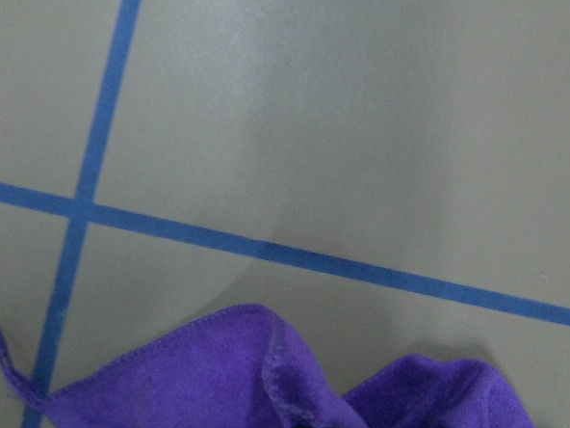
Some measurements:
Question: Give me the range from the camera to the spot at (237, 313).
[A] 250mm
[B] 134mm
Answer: A

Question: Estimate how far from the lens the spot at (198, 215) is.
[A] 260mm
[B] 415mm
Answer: A

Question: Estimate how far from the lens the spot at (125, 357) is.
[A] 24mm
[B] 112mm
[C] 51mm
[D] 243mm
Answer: D

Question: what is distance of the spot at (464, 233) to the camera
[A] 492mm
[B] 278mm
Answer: B

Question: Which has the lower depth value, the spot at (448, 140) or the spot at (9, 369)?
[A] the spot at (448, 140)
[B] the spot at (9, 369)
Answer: B

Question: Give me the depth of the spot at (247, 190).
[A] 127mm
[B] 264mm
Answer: B

